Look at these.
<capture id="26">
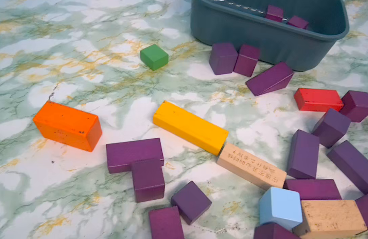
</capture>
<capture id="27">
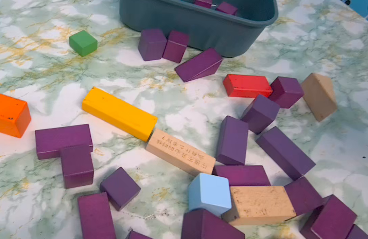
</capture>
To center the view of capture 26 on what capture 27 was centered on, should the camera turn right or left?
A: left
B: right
B: right
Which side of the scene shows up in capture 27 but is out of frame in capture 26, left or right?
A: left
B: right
B: right
